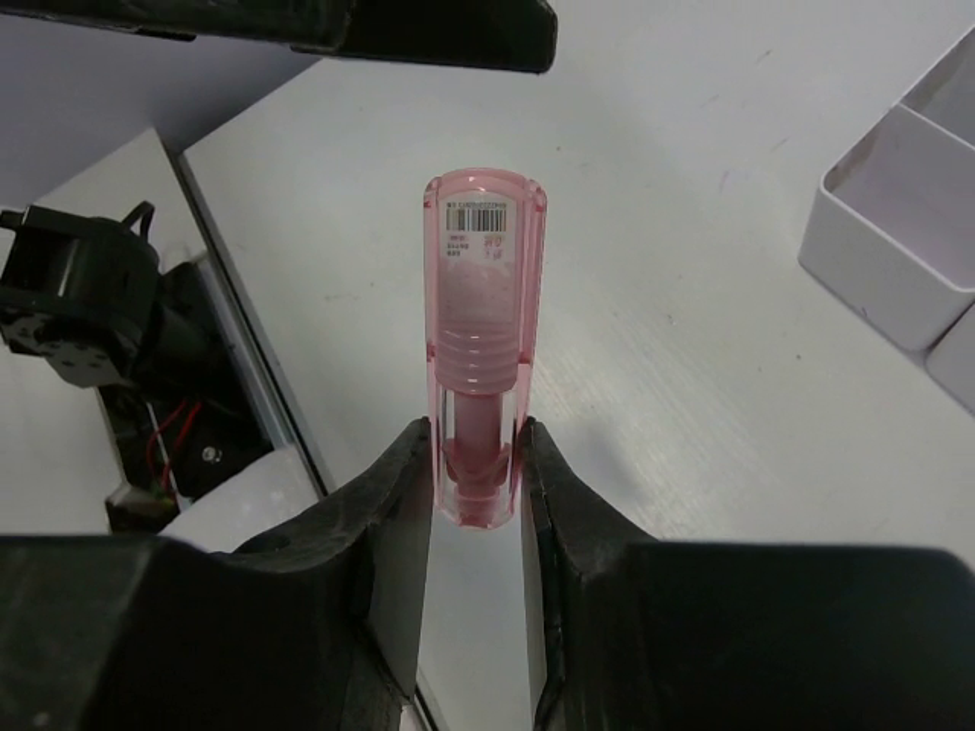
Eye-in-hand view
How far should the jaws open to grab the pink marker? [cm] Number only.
2.4

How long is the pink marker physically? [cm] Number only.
8.3

